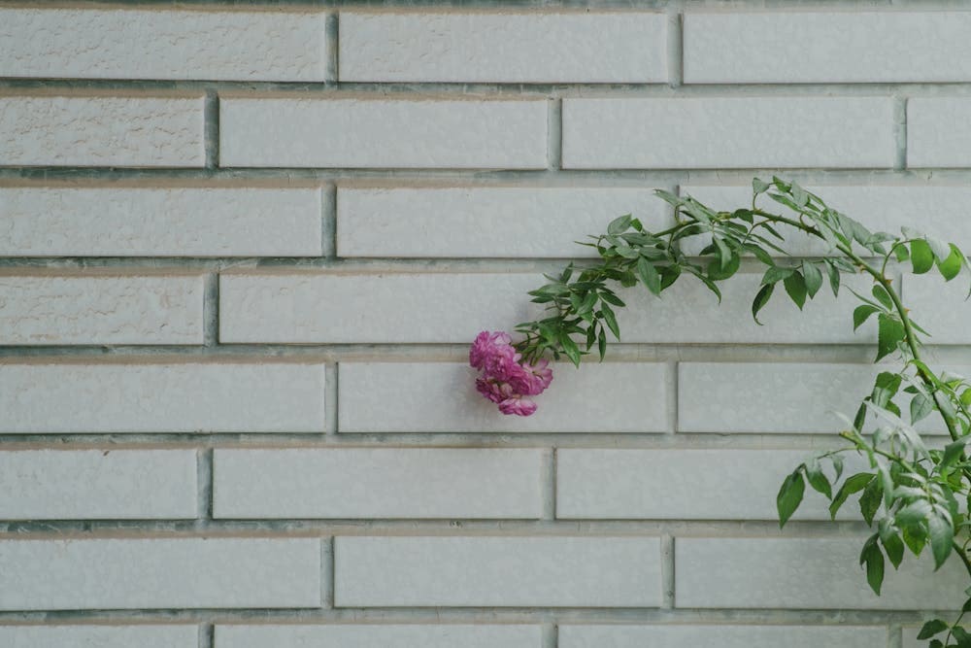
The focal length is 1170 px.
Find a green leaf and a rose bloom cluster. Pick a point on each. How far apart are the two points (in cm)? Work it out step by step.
Green leaf: at (789, 495), depth ~ 78.5 cm
Rose bloom cluster: at (507, 373), depth ~ 79.7 cm
Difference across the image ~ 20.6 cm
Depth difference = 79.7 - 78.5 = 1.2 cm
Total distance = sqrt(difference across the image**2 + depth difference**2) = sqrt(20.6**2 + 1.2**2) = 20.6 cm
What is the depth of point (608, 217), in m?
0.838
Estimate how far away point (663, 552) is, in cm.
83.6
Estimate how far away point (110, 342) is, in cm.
83.6
